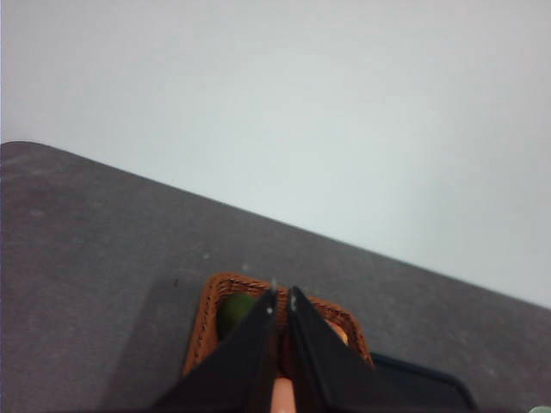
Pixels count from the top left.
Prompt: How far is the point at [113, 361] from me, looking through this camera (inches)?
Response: The estimated depth of the point at [113, 361] from the camera is 15.3 inches.

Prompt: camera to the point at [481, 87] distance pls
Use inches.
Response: The depth at the point at [481, 87] is 27.7 inches.

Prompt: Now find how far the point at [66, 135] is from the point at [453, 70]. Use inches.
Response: The 3D distance between the point at [453, 70] and the point at [66, 135] comes to 27.6 inches.

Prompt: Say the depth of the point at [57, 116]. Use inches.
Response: The point at [57, 116] is at a depth of 27.5 inches.

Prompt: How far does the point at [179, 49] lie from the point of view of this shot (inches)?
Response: Looking through the camera, the point at [179, 49] is about 25.8 inches away.

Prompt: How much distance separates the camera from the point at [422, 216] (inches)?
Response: The distance between the lens and the point at [422, 216] is 32.1 inches.

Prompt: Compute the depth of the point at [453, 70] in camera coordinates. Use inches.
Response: From the lens, the point at [453, 70] is about 27.1 inches away.

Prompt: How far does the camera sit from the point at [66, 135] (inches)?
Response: The range from the camera to the point at [66, 135] is 28.2 inches.

